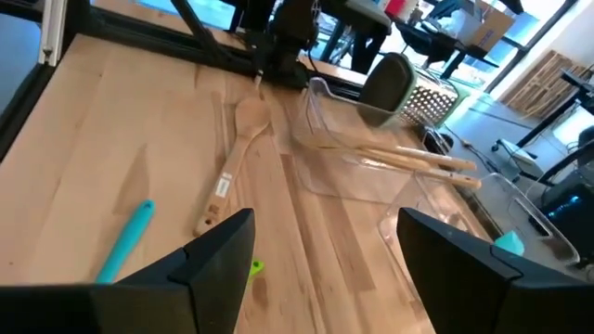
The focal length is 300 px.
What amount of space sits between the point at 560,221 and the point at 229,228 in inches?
134.08

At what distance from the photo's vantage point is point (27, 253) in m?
0.26

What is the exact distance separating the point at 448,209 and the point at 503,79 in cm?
462.9

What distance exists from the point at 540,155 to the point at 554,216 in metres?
1.07

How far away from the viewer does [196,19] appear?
20.67 inches

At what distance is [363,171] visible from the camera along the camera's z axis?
0.55 metres

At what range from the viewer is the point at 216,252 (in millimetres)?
70

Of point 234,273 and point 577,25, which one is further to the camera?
point 577,25

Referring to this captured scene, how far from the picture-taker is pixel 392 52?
62.4cm

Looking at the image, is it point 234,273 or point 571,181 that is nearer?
point 234,273

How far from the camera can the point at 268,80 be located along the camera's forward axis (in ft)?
2.09

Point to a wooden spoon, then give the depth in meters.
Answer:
(233, 167), 0.418 meters

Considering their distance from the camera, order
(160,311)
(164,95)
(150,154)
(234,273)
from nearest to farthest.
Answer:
(160,311), (234,273), (150,154), (164,95)

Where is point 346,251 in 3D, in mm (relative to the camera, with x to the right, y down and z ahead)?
(60, 116, 407)

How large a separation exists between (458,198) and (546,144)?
384.2 cm

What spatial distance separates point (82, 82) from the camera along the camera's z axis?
1.382 ft

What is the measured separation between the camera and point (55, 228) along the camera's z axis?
279mm

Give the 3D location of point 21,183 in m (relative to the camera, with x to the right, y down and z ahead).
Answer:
(-0.280, 0.016, 0.295)
